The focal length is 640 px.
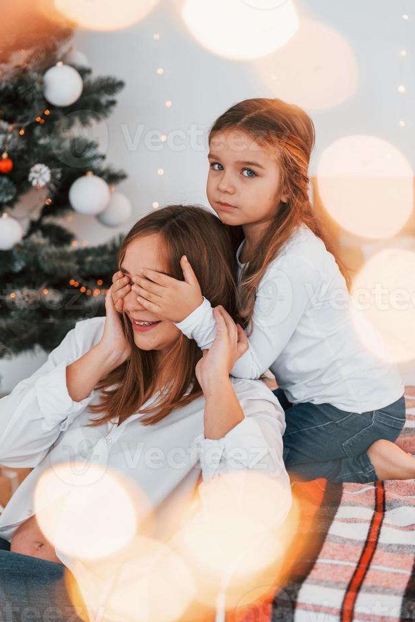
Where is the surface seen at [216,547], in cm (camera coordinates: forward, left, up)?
(101, -1, -37)

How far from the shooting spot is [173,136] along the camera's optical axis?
2.80 m

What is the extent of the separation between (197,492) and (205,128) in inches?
77.1

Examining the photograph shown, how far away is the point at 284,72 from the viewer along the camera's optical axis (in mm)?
2658

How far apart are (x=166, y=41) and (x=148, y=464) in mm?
2135

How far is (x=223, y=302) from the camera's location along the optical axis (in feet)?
4.18

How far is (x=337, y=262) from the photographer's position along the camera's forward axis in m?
1.48

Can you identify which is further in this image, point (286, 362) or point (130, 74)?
point (130, 74)

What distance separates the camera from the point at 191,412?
1223mm

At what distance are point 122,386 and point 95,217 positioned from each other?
5.22ft

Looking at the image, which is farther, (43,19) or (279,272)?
(43,19)

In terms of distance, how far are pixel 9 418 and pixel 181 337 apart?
354mm

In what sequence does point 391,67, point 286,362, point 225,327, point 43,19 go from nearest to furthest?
point 225,327 → point 286,362 → point 43,19 → point 391,67

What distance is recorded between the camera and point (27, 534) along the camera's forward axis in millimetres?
1181

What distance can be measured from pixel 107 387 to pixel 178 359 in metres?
0.17

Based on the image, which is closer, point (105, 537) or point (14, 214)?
point (105, 537)

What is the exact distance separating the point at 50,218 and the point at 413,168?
156 cm

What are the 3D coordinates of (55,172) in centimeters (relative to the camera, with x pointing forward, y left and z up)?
(217, 52, 47)

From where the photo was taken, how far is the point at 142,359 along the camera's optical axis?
127 centimetres

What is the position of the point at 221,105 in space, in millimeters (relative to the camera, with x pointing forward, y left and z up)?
(2751, -62, 890)

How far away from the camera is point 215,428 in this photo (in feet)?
3.44

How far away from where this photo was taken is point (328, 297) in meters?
1.38

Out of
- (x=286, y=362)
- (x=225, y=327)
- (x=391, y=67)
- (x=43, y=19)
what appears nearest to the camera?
(x=225, y=327)
